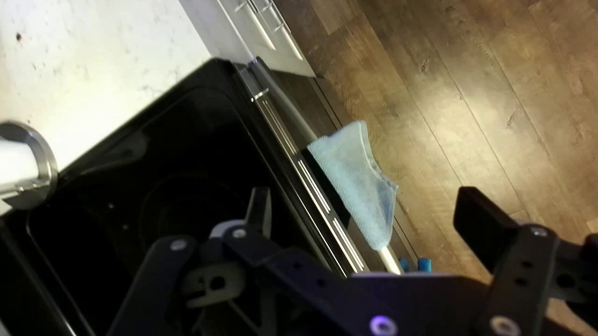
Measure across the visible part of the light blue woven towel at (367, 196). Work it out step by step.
True span ≈ 21.0 cm
Opposite edges: (335, 132), (389, 239)
Span in pixels = √((389 − 335)² + (239 − 132)²) = 120 px
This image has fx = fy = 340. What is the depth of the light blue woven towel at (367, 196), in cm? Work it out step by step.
Depth = focal length × true span ÷ span in pixels = 340 × 21.0 ÷ 120 = 59.5 cm
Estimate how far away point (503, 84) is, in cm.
120.6
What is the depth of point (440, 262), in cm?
139.4
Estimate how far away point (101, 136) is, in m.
0.61
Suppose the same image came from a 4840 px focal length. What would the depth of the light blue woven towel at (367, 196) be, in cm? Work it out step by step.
Depth = focal length × true span ÷ span in pixels = 4840 × 21.0 ÷ 120 = 847.0 cm
